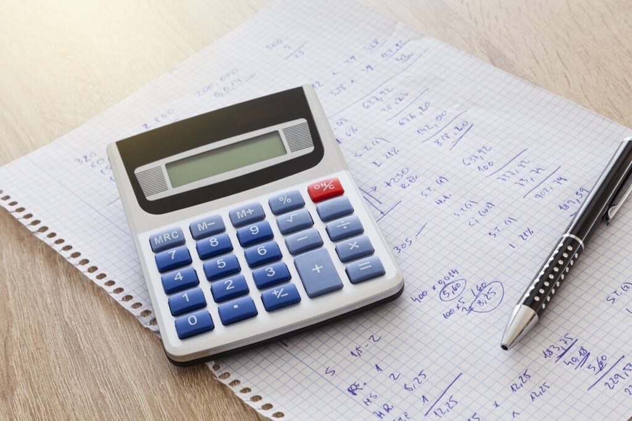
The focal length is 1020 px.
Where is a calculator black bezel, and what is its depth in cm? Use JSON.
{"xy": [216, 132], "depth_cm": 50.2}
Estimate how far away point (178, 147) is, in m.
0.498
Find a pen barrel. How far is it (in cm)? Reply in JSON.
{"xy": [552, 273], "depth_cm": 45.0}
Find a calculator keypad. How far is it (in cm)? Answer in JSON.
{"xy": [263, 257], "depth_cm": 45.9}
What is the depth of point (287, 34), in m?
0.606
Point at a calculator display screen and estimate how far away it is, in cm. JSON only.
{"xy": [226, 158], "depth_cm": 49.6}
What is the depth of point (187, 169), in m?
0.493
